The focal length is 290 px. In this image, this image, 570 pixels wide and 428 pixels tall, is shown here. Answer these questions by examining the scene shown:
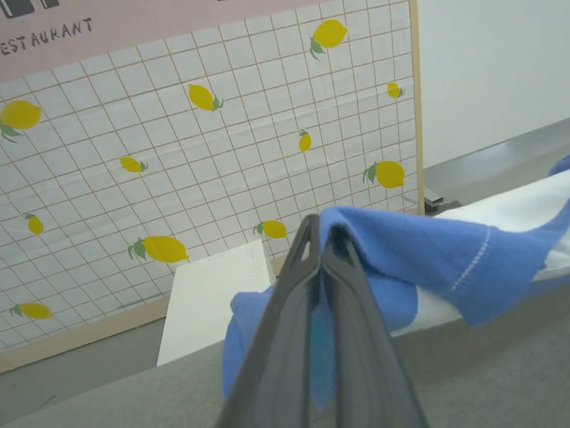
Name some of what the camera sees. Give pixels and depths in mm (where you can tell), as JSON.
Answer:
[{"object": "garment", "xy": [466, 249]}, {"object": "white box", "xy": [211, 297], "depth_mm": 621}]

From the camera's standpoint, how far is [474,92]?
876 mm

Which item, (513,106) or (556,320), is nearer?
(556,320)

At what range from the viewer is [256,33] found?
0.534m

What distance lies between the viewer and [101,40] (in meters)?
0.496

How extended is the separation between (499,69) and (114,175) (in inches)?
44.75

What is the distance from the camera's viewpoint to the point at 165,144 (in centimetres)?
59.6

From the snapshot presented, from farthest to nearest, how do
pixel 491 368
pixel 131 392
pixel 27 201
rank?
pixel 27 201
pixel 131 392
pixel 491 368

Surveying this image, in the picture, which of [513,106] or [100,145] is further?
[513,106]

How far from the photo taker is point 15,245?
62.9 centimetres

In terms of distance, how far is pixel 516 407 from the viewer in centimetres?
14.6

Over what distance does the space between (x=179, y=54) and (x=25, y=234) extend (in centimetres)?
48.4

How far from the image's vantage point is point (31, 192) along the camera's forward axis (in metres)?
0.588

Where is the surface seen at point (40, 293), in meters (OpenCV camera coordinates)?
(-0.557, 0.181, 0.694)

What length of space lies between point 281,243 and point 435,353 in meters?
0.591

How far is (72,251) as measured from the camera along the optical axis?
66.3 centimetres

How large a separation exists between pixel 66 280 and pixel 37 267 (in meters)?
0.062

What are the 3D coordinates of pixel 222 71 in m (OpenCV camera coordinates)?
(-0.120, -0.273, 0.555)
